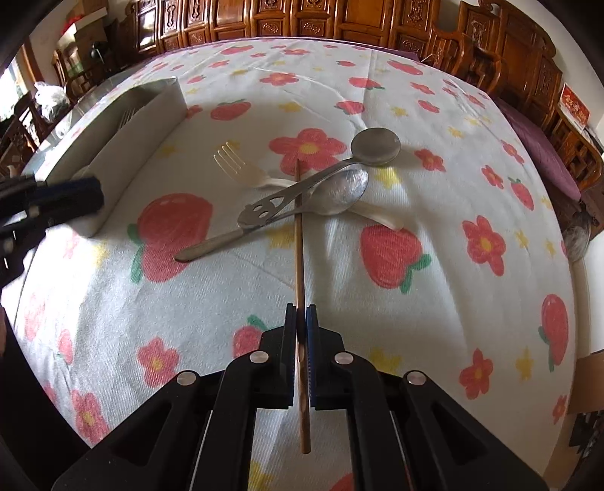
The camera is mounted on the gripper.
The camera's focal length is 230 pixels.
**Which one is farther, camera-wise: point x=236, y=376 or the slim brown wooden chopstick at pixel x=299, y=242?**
The slim brown wooden chopstick at pixel x=299, y=242, it's more distant.

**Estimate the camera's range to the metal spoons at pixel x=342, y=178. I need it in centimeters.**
Somewhere near 16.1 centimeters.

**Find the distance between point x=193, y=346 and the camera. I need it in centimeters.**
About 12.4 centimeters from the camera.

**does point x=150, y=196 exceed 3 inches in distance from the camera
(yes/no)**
yes

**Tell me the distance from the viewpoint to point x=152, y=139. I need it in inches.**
About 7.5 inches from the camera.

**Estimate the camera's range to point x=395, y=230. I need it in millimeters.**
It's roughly 158 millimeters from the lens.

